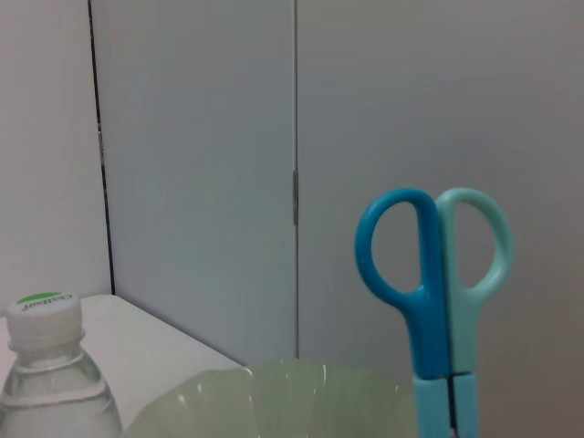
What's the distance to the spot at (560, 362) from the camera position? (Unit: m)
0.325 m.
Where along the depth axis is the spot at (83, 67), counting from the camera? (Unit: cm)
73.3 cm.
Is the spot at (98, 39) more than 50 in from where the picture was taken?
No.
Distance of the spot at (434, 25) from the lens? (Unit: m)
0.350 m.
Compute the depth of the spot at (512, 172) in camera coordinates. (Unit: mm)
327 mm.
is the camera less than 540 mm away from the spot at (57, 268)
No.
